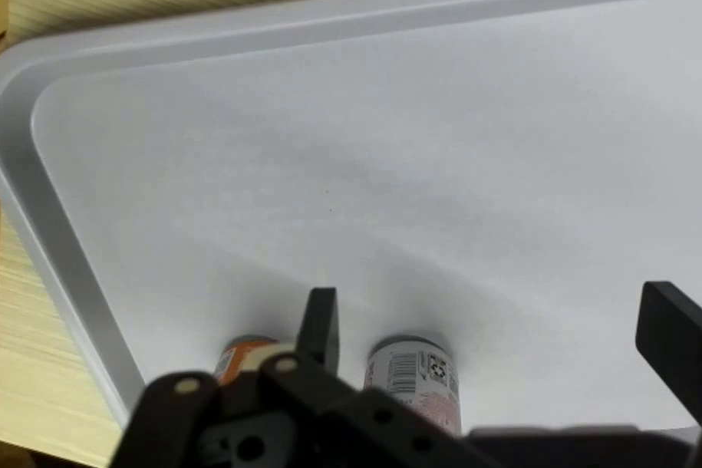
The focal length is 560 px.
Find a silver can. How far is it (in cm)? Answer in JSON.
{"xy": [410, 370], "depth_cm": 31.1}
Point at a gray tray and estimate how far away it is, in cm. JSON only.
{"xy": [479, 147], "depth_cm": 27.4}
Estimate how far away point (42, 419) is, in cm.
39.4
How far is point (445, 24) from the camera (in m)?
0.244
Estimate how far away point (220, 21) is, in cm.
23.9
